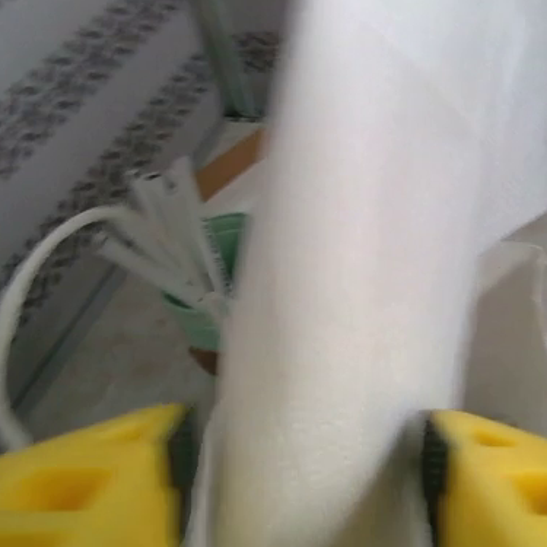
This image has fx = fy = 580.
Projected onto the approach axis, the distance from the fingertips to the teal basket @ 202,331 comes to 284 mm.
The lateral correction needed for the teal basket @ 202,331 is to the left.
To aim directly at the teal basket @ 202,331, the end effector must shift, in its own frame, down.
